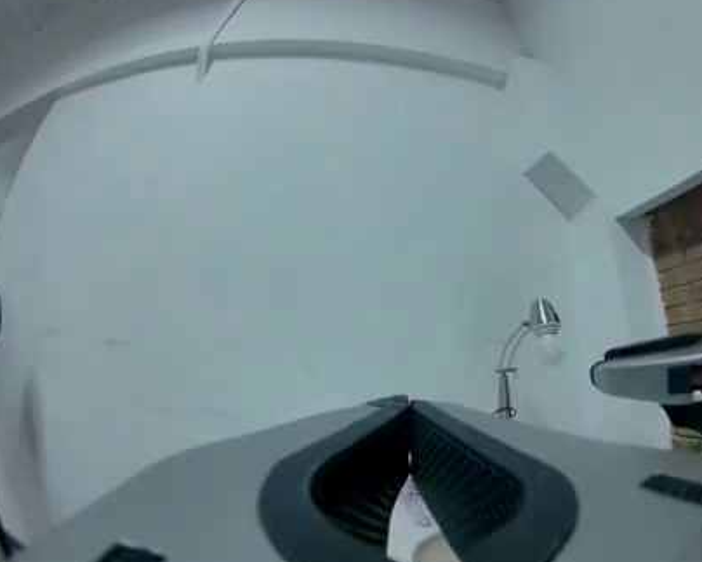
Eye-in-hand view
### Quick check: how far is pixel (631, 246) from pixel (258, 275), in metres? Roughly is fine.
That's roughly 1.07 m.

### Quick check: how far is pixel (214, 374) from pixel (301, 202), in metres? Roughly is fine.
That's roughly 0.47 m.

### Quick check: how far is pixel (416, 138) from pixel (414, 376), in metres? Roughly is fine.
That's roughly 0.70 m.

